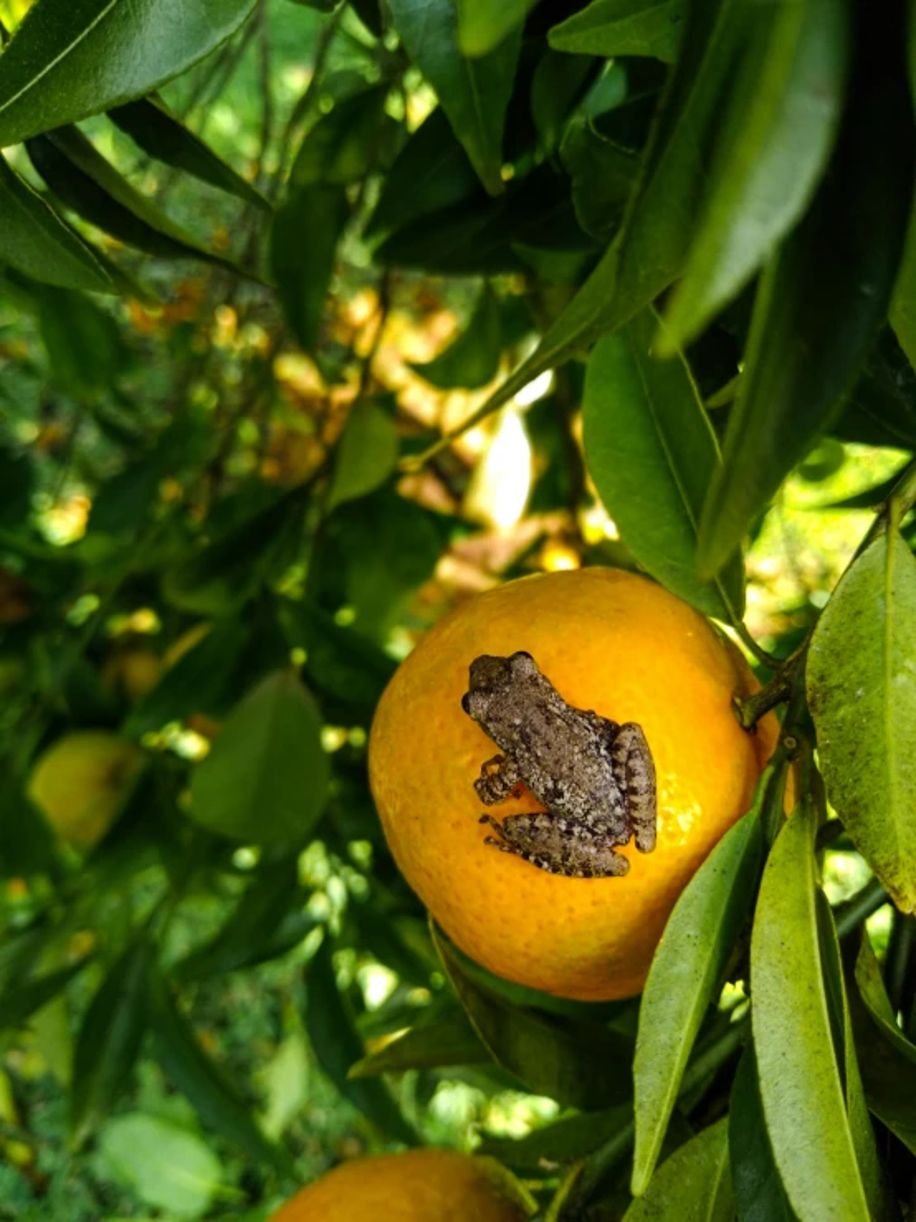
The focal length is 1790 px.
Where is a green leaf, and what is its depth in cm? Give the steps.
Position in the image: (817, 306)
Endpoints: (713, 569), (892, 33)
Size in pixels = sqrt((892 - 713)^2 + (569 - 33)^2) = 565 px
True size ≈ 6.9 cm
Distance from the camera = focal length * true size / size in pixels = 1790 * 6.9 / 565 = 21.9 cm
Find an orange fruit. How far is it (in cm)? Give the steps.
Position in the image: (597, 673)
Endpoints: (488, 968), (640, 577)
Size in pixels = sqrt((640 - 488)^2 + (968 - 577)^2) = 420 px
True size ≈ 7.0 cm
Distance from the camera = focal length * true size / size in pixels = 1790 * 7.0 / 420 = 29.8 cm
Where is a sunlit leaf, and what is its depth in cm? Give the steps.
Position in the image: (688, 978)
Endpoints: (632, 1189), (761, 786)
Size in pixels = sqrt((761 - 632)^2 + (1189 - 786)^2) = 423 px
True size ≈ 6.4 cm
Distance from the camera = focal length * true size / size in pixels = 1790 * 6.4 / 423 = 27.1 cm
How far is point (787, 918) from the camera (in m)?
0.269
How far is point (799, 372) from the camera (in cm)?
21.4
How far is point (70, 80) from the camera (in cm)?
26.2
